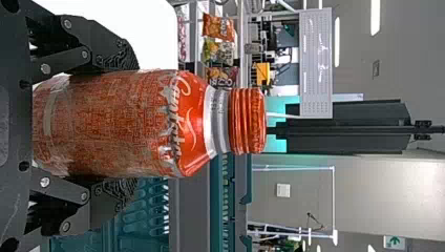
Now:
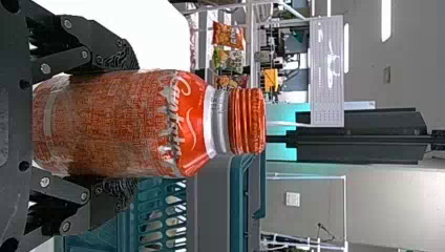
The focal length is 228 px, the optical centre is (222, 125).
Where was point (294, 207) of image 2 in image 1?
[284, 198]
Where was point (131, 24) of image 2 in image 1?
[116, 11]
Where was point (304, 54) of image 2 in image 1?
[296, 48]
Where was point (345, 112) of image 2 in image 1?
[334, 104]
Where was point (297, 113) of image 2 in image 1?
[287, 105]
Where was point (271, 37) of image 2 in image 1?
[263, 30]
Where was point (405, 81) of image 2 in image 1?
[393, 74]
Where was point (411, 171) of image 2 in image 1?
[395, 161]
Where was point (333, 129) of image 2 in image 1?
[321, 121]
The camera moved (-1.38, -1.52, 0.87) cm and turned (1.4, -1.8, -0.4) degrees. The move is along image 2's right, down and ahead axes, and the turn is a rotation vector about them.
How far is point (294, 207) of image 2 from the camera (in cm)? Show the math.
In image 1: (284, 198)
Lens distortion: small
With the camera's turn undone = (284, 198) rotated by (-1.4, 1.8, 0.4) degrees = (292, 205)
Shift in x = 292 − 294 = -2 px, too small to triangulate
Depth by eye ≈ 217.5 cm
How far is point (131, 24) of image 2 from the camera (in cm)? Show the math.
In image 1: (116, 11)
Lens distortion: small
With the camera's turn undone = (116, 11) rotated by (-1.4, 1.8, 0.4) degrees = (127, 19)
Shift in y = 19 − 24 = -5 px, too small to triangulate
Depth by eye ≈ 45.0 cm
